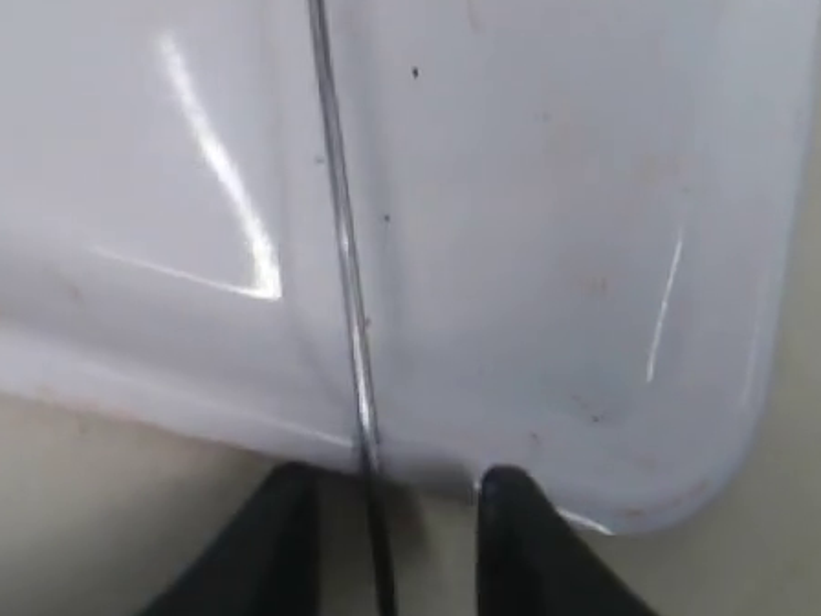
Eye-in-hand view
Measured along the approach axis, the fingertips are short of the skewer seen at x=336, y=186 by 1.0 inches.
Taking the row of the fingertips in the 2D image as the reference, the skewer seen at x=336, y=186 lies above it.
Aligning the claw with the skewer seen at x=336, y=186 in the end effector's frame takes 0.4 inches left and 1.6 inches up.
